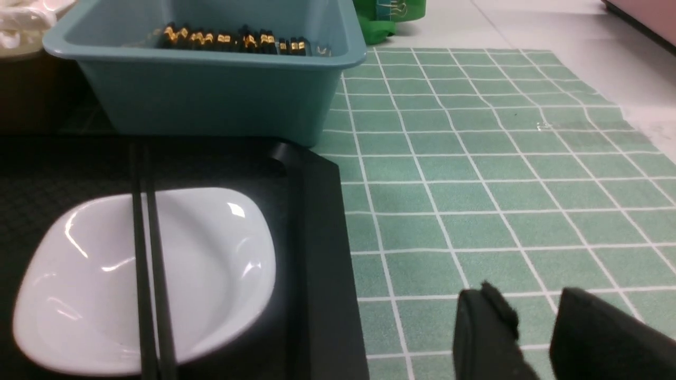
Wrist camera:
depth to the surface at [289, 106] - 37.7 cm.
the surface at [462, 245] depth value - 33.4 cm.
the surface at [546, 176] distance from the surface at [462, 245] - 12.6 cm.
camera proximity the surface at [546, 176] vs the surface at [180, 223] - The surface at [180, 223].
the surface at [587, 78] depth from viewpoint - 57.3 cm.
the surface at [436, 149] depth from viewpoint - 42.8 cm.
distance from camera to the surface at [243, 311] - 23.8 cm.
